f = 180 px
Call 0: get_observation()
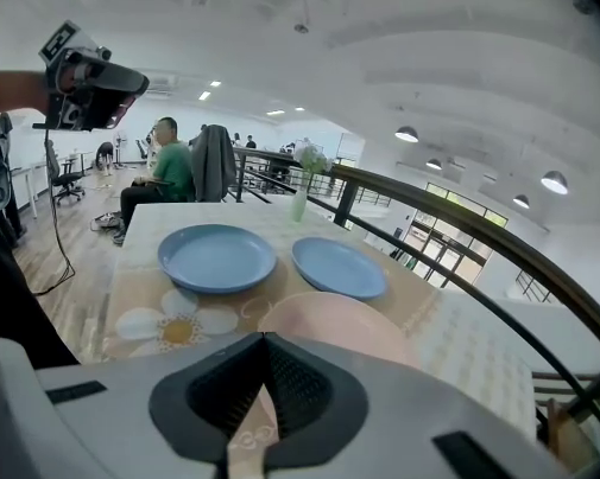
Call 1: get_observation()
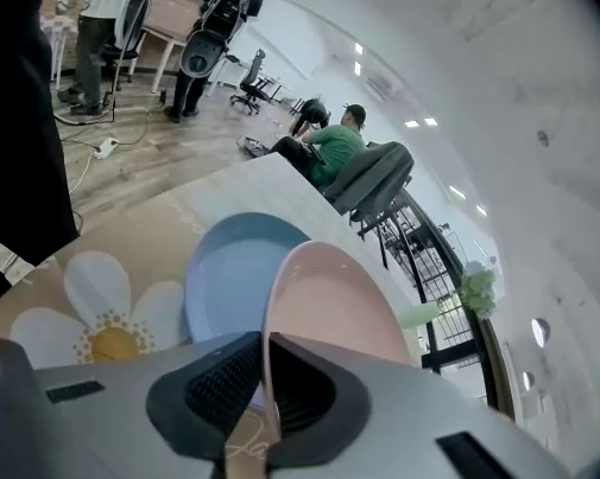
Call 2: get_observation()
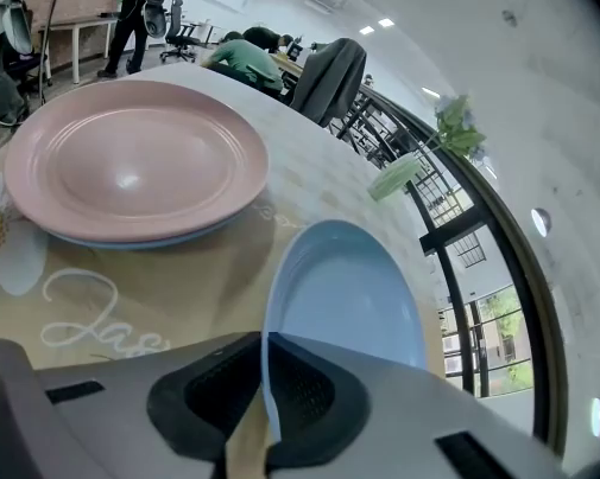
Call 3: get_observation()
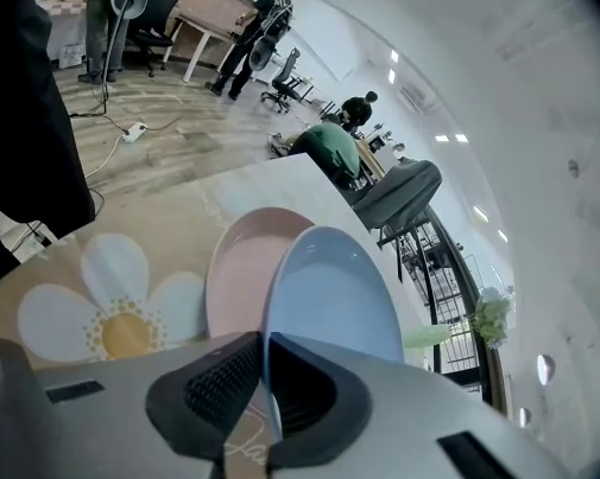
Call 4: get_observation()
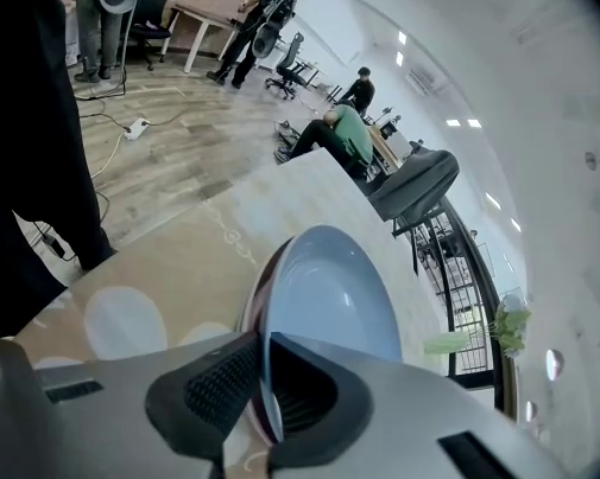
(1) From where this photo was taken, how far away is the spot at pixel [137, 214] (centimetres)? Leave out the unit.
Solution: 66.3
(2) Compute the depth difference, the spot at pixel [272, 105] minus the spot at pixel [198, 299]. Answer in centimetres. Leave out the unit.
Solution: 223.1
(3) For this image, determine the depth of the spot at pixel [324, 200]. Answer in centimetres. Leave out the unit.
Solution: 34.1
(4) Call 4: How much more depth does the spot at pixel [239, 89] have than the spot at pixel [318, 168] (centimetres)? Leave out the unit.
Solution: 162.8
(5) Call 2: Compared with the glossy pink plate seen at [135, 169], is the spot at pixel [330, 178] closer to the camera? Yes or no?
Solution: no
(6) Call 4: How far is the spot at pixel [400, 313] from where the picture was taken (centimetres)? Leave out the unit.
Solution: 37.8
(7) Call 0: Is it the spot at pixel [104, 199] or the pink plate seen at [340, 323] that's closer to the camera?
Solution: pink plate seen at [340, 323]
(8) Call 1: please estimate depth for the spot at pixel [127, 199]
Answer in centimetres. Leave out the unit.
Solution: 73.2
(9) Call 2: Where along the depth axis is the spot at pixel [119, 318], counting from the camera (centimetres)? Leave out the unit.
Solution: 7.3
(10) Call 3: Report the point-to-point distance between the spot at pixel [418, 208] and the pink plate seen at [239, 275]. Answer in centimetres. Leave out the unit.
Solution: 144.6
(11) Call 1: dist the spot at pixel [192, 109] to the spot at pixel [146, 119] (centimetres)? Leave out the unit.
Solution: 72.1
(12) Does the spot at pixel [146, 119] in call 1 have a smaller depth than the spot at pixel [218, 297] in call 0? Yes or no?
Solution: no
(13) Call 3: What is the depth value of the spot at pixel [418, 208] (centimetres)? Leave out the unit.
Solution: 124.1
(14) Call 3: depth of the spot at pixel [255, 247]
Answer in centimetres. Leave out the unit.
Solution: 21.3
